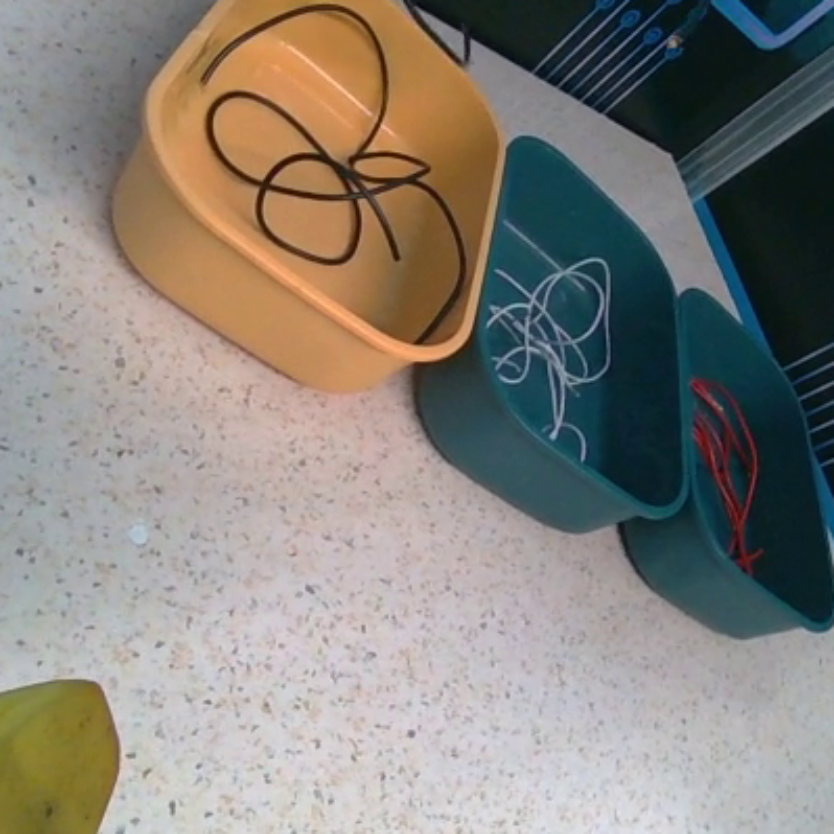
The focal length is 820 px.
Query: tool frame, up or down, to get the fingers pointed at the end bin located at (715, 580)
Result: down
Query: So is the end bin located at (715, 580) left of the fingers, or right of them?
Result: right
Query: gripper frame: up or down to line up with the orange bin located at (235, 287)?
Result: down
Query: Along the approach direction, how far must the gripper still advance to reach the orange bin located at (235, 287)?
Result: roughly 24.4 centimetres
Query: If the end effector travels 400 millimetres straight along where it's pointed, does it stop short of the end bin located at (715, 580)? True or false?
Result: false
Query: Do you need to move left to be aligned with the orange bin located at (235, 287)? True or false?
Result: true
